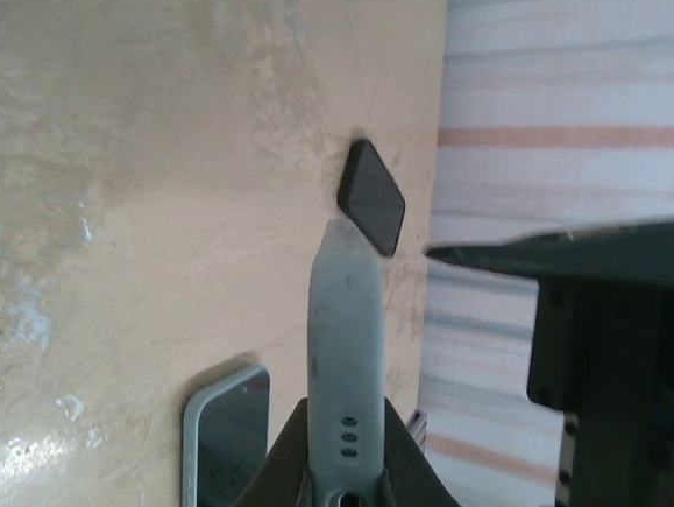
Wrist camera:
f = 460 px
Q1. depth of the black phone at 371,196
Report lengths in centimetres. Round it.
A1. The black phone at 371,196 lies at roughly 45 centimetres from the camera.

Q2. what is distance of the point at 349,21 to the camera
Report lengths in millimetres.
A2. The point at 349,21 has a depth from the camera of 387 millimetres.

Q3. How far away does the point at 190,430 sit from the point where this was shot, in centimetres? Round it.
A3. The camera sees the point at 190,430 at a depth of 26 centimetres.

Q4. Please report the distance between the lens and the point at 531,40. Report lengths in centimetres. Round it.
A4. Looking through the camera, the point at 531,40 is about 64 centimetres away.

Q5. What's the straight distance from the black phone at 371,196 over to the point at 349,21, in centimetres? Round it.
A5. Measured point to point, the black phone at 371,196 and the point at 349,21 are 15 centimetres apart.

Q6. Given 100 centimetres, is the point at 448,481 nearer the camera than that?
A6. Yep

